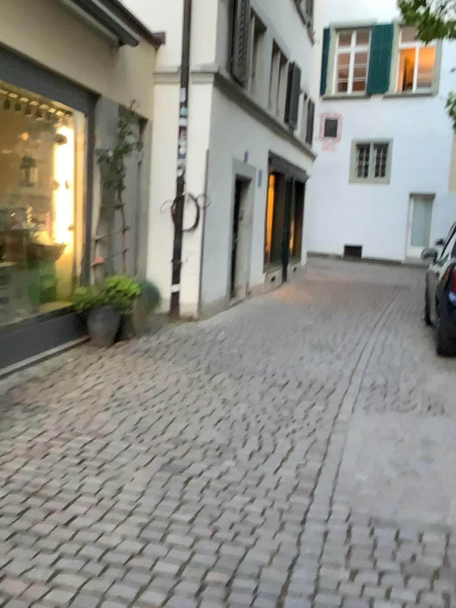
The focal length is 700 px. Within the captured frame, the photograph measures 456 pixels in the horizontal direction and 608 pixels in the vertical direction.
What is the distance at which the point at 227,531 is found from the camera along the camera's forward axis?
2882mm

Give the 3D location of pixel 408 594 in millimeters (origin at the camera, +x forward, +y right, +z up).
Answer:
(2471, 627, -1004)

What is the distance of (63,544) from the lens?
2666mm

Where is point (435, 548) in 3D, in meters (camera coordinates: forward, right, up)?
(2.80, 0.82, -0.96)

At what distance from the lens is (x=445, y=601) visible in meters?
2.43

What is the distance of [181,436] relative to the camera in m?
3.98

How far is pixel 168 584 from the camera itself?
2.45 metres

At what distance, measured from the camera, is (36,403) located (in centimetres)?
443

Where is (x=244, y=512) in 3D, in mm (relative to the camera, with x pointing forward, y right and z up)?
(3077, 71, -897)

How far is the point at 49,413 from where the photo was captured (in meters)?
4.25

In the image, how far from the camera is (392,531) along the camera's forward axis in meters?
2.95

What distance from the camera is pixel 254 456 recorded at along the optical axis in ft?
12.3
